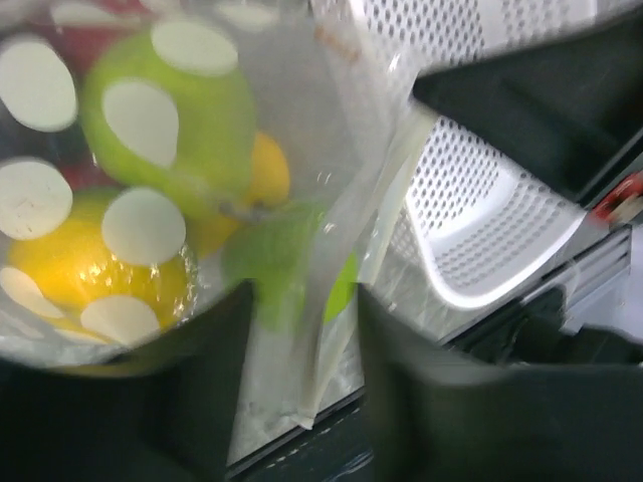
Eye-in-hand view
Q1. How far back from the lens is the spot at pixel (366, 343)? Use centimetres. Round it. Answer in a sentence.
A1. The depth of the spot at pixel (366, 343) is 12 centimetres.

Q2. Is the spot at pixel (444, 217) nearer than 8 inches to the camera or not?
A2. Nope

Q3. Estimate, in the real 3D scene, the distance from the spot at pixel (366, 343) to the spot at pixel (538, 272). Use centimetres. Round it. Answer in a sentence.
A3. In the real scene, the spot at pixel (366, 343) and the spot at pixel (538, 272) are separated by 50 centimetres, point to point.

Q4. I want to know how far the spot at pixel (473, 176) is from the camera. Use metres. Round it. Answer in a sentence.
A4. The camera sees the spot at pixel (473, 176) at a depth of 0.42 metres.

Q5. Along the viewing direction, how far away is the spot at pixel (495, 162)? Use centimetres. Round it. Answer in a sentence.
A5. The range from the camera to the spot at pixel (495, 162) is 43 centimetres.

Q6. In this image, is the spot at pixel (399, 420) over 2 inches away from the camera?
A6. Yep

